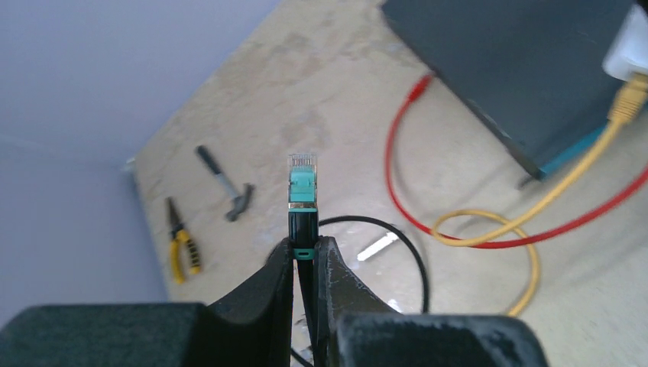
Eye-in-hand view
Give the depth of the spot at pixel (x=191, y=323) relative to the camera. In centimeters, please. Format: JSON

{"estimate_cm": 3.2}

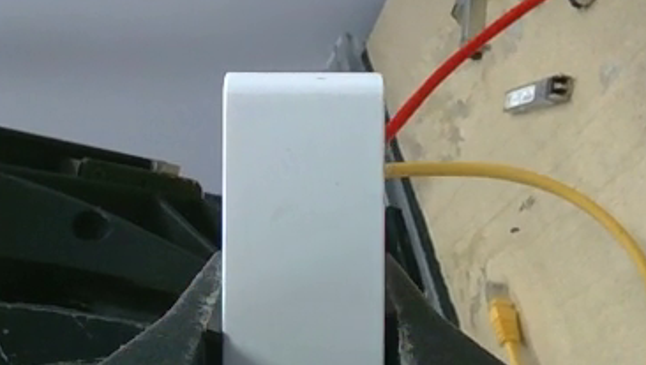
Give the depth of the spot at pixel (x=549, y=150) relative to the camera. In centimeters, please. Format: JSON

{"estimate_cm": 43.9}

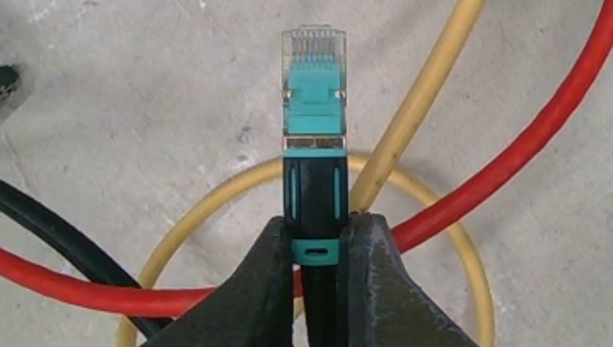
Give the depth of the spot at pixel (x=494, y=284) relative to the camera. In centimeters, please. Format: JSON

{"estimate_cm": 25.8}

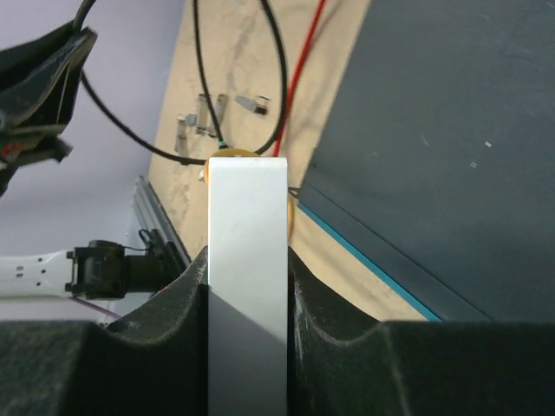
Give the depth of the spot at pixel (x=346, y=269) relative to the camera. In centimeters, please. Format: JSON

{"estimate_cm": 29.7}

